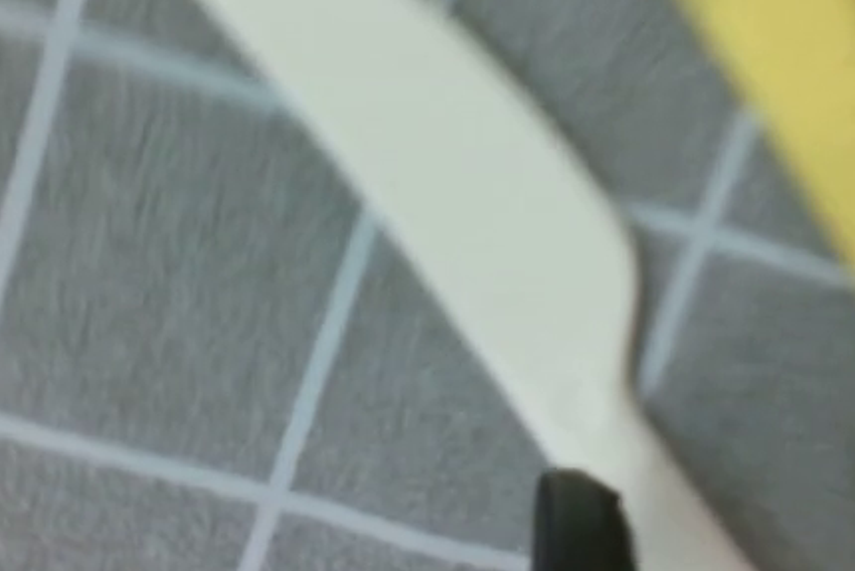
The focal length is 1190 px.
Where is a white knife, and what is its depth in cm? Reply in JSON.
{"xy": [406, 154], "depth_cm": 13.8}
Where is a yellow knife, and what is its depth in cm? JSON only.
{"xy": [784, 14], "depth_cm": 13.6}
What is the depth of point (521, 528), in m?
0.154
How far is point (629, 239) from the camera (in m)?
0.143
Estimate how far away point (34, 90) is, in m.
0.134
